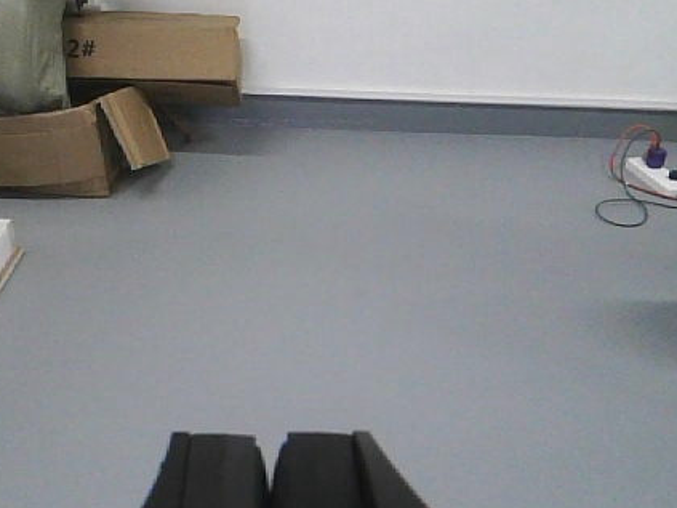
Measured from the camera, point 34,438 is 1.34 metres away.
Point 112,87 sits 2.23 metres from the camera.
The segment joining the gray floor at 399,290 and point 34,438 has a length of 0.86 metres.
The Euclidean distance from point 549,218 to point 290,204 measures 0.69 metres.
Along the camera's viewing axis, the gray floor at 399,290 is 1.82 metres out.
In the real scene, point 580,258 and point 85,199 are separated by 1.29 metres, point to point.
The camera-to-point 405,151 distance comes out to 2.50 metres.
